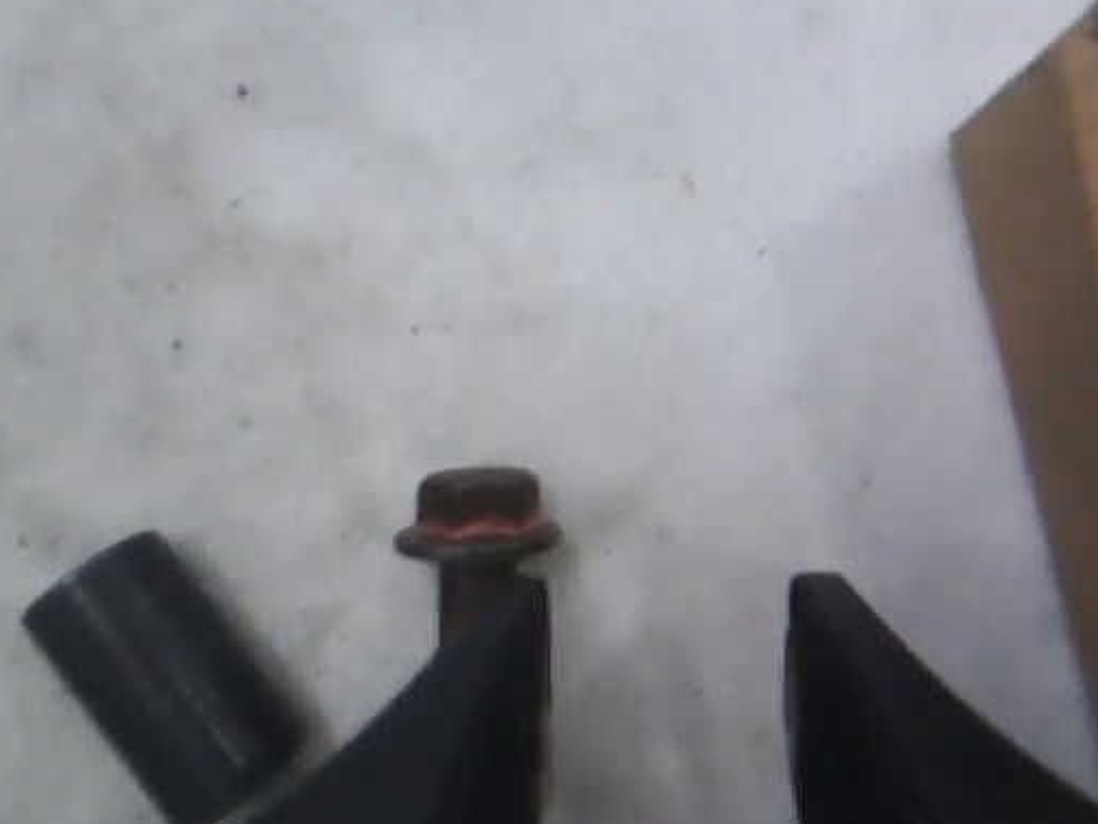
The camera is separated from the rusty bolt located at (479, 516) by 13 centimetres.
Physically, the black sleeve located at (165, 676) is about 3 centimetres in length.
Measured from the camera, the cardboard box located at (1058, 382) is 13 centimetres away.
